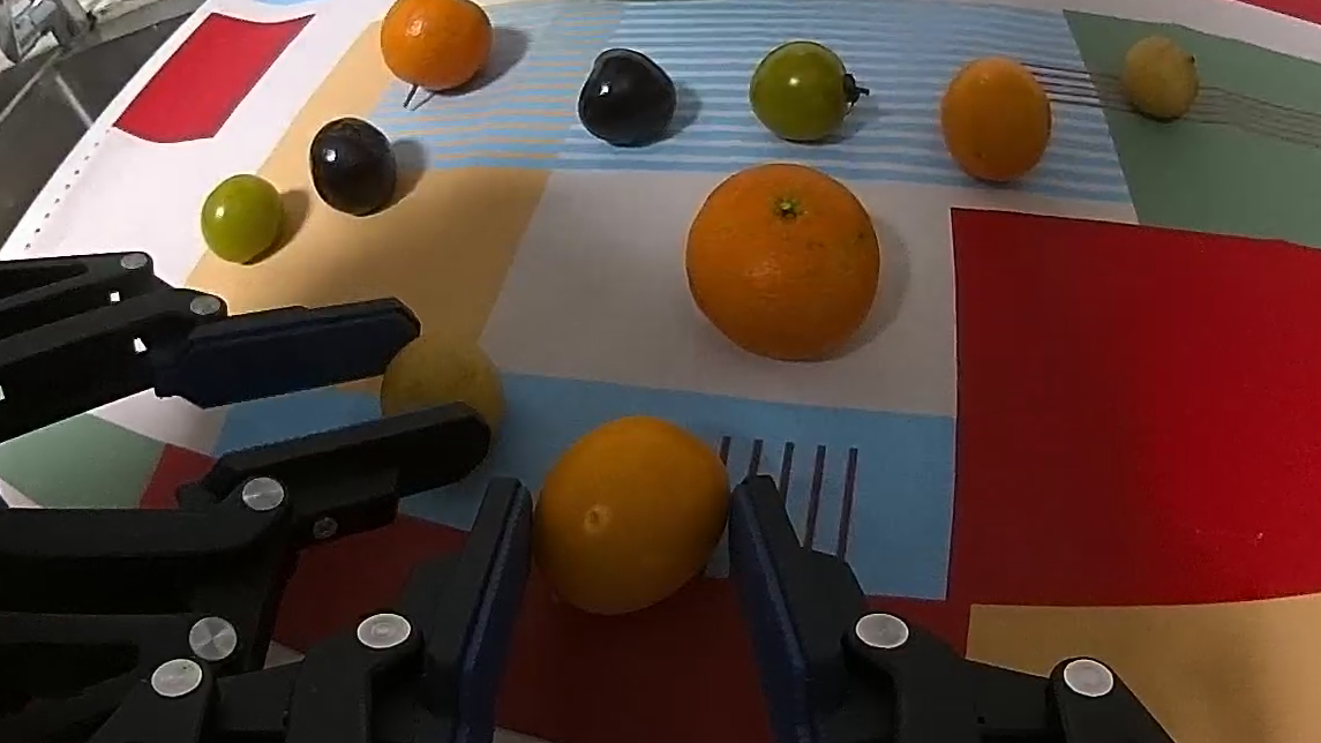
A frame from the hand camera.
**Question:** The small yellow fruit at (1160, 75) or the large orange at (781, 260): which is more compact in the real world?
1) the large orange
2) the small yellow fruit
**Answer:** 2)

**Question:** Holding the camera still, in which sideways direction must the patterned cloth at (1196, 388) be moved to be centred in the image?
1) left
2) right
**Answer:** 1)

**Question:** Quick check: is the green tomato at (801, 91) narrow enough for fingers that open to 0.042 m?
1) No
2) Yes
**Answer:** 2)

**Question:** To end up at the dark plum, should the patterned cloth at (1196, 388) be nudged left or right?
1) right
2) left
**Answer:** 2)

**Question:** If the green tomato at (801, 91) stays put, which way does the small yellow fruit at (1160, 75) go to reach it, right or left?
1) right
2) left
**Answer:** 2)

**Question:** Horizontally in the photo, is the path from the yellow-orange fruit at (629, 510) to the patterned cloth at (1196, 388) to the right or to the left?
1) left
2) right
**Answer:** 2)

